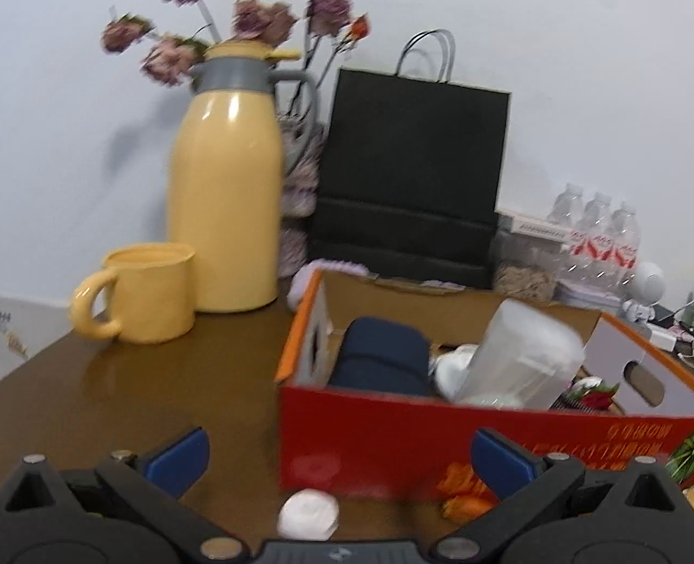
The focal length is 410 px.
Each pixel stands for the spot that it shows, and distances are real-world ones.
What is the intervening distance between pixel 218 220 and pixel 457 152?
331 millimetres

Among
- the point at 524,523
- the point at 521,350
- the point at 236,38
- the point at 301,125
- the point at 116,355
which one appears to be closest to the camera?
the point at 524,523

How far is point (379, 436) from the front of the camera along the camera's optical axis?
0.582 feet

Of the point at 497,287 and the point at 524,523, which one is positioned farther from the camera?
the point at 497,287

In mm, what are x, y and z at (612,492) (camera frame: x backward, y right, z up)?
(-66, 60, -45)

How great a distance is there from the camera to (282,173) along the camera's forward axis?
1.461 ft

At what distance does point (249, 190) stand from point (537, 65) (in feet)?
1.779

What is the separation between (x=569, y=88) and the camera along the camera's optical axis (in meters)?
0.576

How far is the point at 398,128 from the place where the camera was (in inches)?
20.93

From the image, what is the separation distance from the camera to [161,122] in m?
0.651

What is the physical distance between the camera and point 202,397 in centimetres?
27.3

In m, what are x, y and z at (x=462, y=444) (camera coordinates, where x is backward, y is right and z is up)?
(-0.178, 0.056, -0.078)

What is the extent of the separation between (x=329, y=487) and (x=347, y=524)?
0.022 m

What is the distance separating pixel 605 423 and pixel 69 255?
3.097ft

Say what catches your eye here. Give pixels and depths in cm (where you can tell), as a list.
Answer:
- red cardboard box (377, 441): 17.8 cm
- navy pouch (378, 356): 27.9 cm
- small white round cap (308, 513): 16.8 cm
- yellow thermos (227, 182): 39.9 cm
- yellow mug (145, 292): 32.8 cm
- clear plastic container (524, 361)

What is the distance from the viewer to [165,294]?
34.0 centimetres

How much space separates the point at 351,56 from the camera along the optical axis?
60.1 cm

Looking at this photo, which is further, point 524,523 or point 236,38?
point 236,38
